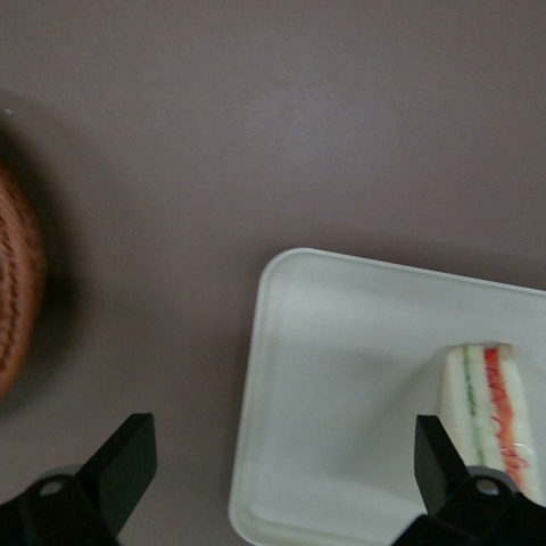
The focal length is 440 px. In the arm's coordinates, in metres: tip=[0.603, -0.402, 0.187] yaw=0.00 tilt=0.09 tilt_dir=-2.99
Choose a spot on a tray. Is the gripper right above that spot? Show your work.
Tray: at (341, 375)
Going straight down, the gripper lands at: (324, 304)
Offset right in the image ≈ 0.014 m
Offset up in the image ≈ -0.059 m
Image right, in the arm's axes = (cos(yaw), sin(yaw)) = (cos(0.00), sin(0.00)) = (1.000, 0.000)
Image up, in the arm's axes = (-sin(yaw), cos(yaw)) = (0.000, 1.000)
Move = offset right × image right + offset up × image up = 0.014 × (1.000, 0.000) + (-0.059) × (0.000, 1.000) = (0.014, -0.059) m
Target = tip + move = (0.603, -0.402) + (0.014, -0.059) = (0.617, -0.461) m
Length of the move = √(0.014² + (-0.059)²) = 0.061 m
Lined up (within 0.02 m)? 0.061 ≥ 0.02, so no
